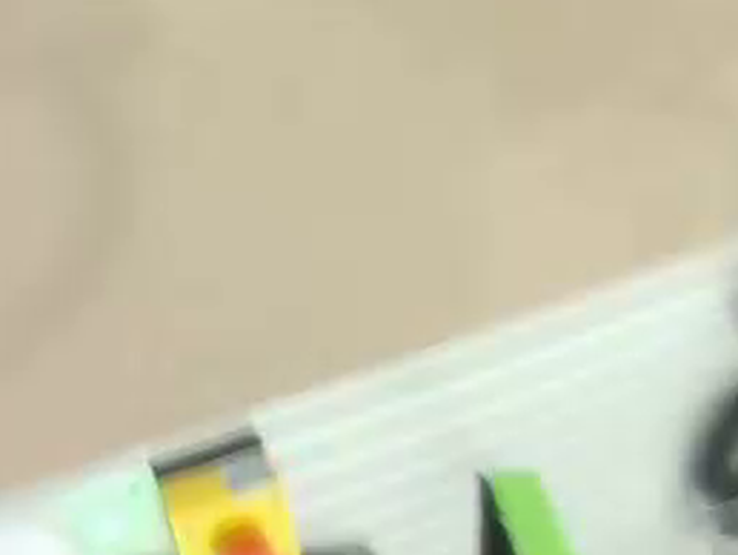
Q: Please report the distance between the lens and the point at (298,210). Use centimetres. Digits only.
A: 44.3
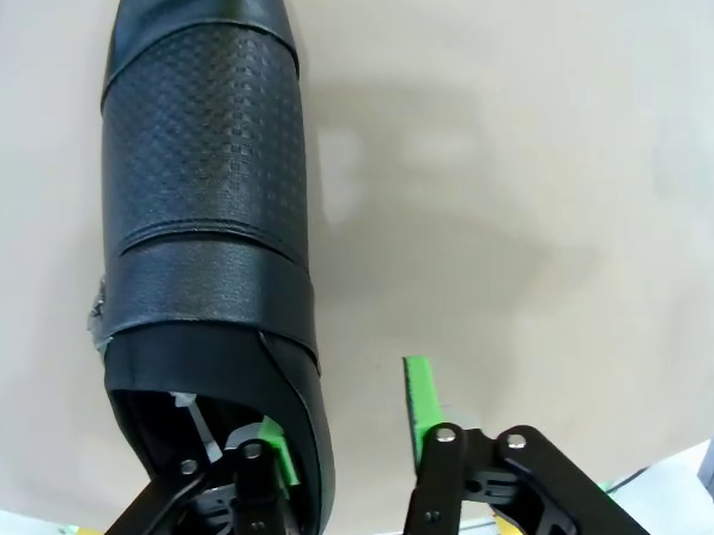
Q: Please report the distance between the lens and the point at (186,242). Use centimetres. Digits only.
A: 11.2
